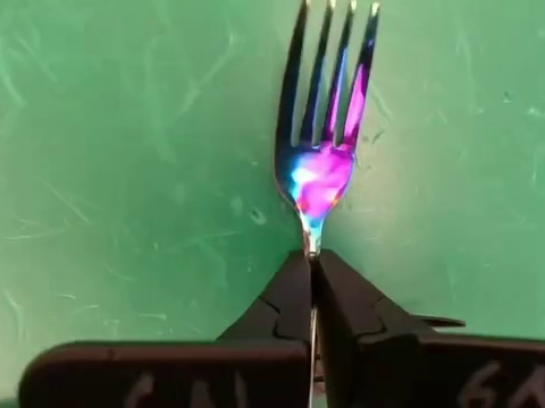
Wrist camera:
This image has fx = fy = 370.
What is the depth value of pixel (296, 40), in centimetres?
From the lens, pixel (296, 40) is about 10.0 cm away.
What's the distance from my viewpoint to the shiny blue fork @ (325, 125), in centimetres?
Relative to the camera, the shiny blue fork @ (325, 125) sits at a depth of 10.2 cm.
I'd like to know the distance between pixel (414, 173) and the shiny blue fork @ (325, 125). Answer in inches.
Pixel (414, 173) and the shiny blue fork @ (325, 125) sit about 1.2 in from each other.
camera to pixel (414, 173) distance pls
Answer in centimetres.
Pixel (414, 173) sits 10.6 cm from the camera.
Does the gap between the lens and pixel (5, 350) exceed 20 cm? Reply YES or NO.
NO
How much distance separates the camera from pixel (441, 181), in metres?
Pixel (441, 181) appears at a camera distance of 0.106 m.
